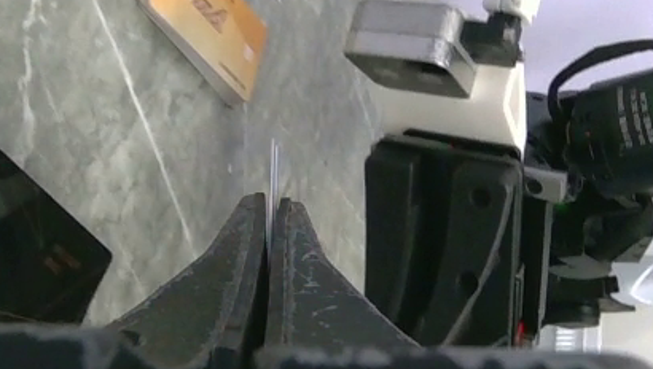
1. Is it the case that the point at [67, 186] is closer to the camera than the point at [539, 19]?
yes
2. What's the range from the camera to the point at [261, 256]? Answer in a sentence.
The camera is 10.7 cm from the point at [261, 256].
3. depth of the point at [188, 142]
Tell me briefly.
Maybe 34.7 cm.
